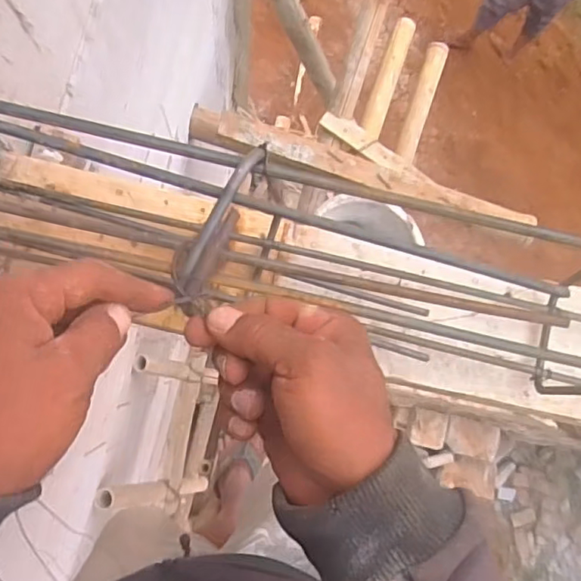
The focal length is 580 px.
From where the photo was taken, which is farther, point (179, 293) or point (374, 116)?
point (374, 116)

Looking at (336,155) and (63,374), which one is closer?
(63,374)

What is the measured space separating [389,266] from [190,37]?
31.33 inches

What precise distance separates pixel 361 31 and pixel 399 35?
0.096 m

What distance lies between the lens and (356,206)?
114.5 cm

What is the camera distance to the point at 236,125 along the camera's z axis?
125.0cm

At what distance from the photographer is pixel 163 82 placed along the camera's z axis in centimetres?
96.8

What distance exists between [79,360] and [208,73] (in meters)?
1.301

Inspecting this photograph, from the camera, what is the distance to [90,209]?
1.579ft

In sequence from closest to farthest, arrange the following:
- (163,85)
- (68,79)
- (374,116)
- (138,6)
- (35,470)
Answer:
1. (35,470)
2. (68,79)
3. (138,6)
4. (163,85)
5. (374,116)

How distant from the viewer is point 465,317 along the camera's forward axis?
504 mm

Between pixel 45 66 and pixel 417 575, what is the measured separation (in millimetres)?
508

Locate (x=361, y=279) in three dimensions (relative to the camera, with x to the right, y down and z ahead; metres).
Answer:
(0.061, -0.009, 0.499)

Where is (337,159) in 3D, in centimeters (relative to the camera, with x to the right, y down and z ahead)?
(10.2, -28.3, 125.4)

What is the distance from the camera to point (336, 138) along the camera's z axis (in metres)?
1.314

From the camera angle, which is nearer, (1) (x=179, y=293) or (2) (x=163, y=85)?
(1) (x=179, y=293)

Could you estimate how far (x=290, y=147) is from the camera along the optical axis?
1246mm

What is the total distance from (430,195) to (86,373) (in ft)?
3.701

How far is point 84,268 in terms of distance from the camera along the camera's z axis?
0.259m

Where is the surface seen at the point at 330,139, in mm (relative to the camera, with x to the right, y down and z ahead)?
(90, -342, 1317)

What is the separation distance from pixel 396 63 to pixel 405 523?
1283 millimetres

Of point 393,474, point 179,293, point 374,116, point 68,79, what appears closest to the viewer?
point 393,474

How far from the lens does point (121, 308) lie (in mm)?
280
